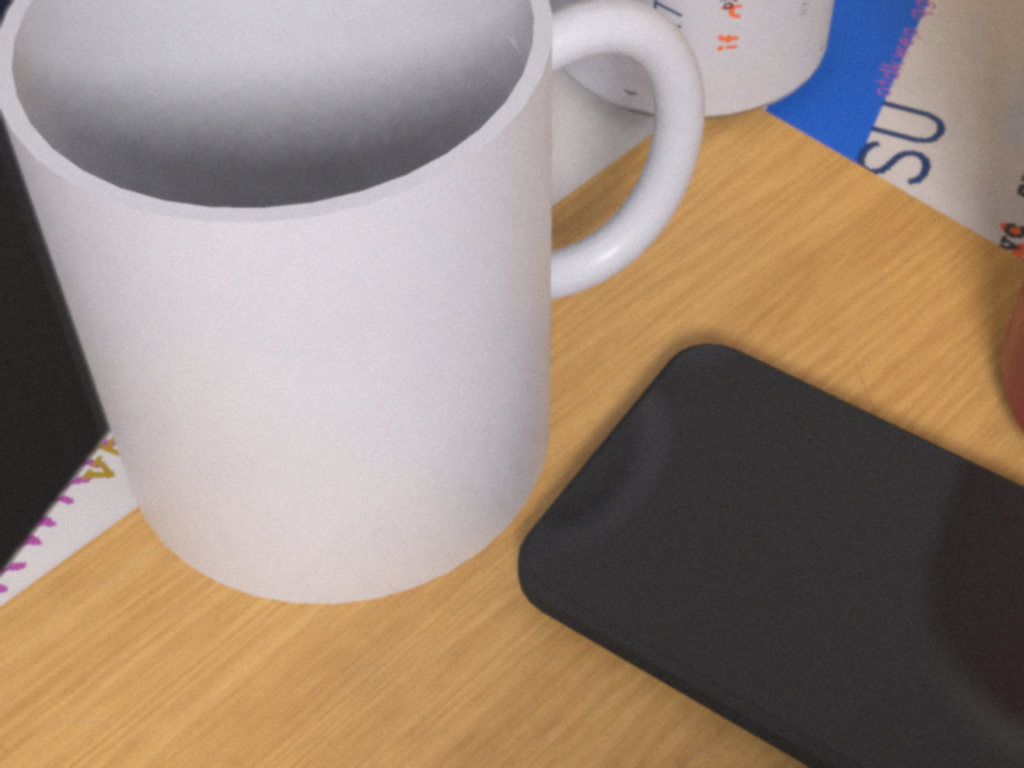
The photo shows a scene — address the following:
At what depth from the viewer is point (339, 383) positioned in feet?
0.839

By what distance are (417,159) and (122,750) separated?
13.2 cm

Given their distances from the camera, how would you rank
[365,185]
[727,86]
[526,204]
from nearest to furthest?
[526,204]
[365,185]
[727,86]

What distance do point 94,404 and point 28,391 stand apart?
57.2cm

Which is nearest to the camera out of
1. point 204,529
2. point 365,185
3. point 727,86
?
point 204,529

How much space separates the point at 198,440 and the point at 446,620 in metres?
0.064

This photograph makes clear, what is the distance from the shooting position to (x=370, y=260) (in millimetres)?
237

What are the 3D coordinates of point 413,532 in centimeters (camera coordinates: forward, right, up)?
(29.4, -1.9, -2.8)

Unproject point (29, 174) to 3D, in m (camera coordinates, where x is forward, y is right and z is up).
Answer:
(0.245, -0.076, 0.033)

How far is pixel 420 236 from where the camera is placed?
238mm

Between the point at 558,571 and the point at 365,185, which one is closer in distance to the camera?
the point at 558,571

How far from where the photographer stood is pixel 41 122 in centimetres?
26.8

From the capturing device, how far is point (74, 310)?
0.270 m

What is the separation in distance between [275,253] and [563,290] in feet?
0.342

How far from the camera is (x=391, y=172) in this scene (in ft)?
1.095

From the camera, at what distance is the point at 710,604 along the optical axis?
295 millimetres

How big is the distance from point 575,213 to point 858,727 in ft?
0.485

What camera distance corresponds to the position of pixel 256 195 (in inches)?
13.23

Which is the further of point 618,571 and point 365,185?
point 365,185

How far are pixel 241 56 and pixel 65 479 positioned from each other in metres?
0.751

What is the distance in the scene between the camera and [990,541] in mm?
303

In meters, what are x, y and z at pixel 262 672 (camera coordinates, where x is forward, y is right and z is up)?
(0.296, -0.047, -0.055)
